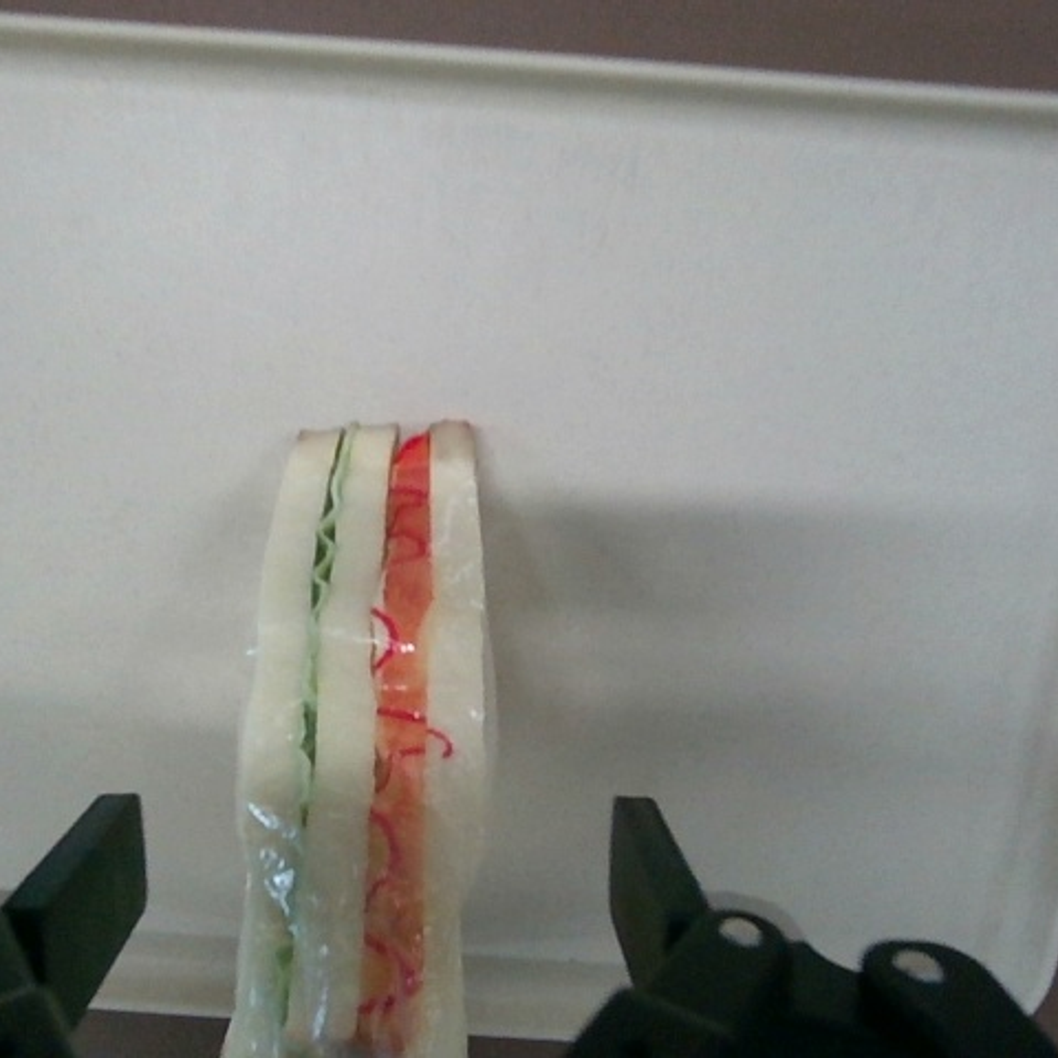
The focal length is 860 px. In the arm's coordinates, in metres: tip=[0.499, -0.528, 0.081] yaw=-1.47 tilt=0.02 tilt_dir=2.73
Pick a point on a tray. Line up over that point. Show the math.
Tray: pixel (23, 441)
Spot straight below the gripper: (385, 799)
Offset right in the picture ≈ -0.101 m
Offset up in the picture ≈ 0.066 m
Picture right, in the arm's axes = (cos(yaw), sin(yaw)) = (cos(-1.47), sin(-1.47)) = (0.101, -0.995)
Picture up, in the arm's axes = (-sin(yaw), cos(yaw)) = (0.995, 0.101)
Move = offset right × picture right + offset up × picture up = -0.101 × (0.101, -0.995) + 0.066 × (0.995, 0.101) = (0.055, 0.107) m
Target = tip + move = (0.499, -0.528) + (0.055, 0.107) = (0.554, -0.421) m
Length of the move = √(0.055² + 0.107²) = 0.120 m
Lined up already (within 0.02 m)? 0.120 ≥ 0.02, so no
